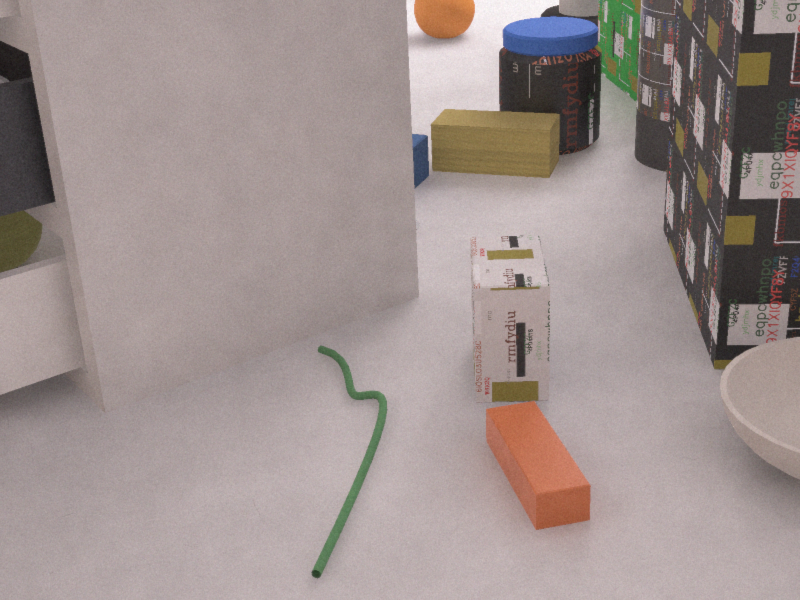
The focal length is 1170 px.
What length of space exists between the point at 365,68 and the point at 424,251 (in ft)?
0.575

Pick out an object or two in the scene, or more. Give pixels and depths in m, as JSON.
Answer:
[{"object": "jar", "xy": [554, 75], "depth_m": 0.914}]

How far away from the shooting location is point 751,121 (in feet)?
1.854

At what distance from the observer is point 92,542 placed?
0.515 metres

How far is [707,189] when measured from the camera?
2.090ft

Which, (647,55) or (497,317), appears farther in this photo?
(647,55)

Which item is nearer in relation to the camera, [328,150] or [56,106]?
[56,106]

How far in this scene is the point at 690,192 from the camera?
0.690 meters

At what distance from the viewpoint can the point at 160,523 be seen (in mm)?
525

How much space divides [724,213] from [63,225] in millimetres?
330

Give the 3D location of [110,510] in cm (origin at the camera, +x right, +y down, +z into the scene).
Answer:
(-13.2, 9.6, 53.6)

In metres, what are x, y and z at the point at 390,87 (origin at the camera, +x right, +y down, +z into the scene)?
(-0.005, -0.119, 0.657)

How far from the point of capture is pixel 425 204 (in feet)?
2.834

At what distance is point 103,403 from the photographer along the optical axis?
0.612 meters

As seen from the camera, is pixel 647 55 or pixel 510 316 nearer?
pixel 510 316

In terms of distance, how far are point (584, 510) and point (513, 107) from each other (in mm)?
496

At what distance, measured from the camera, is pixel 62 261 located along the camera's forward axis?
60.0 cm

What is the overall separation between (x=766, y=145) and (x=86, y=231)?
33.4 centimetres
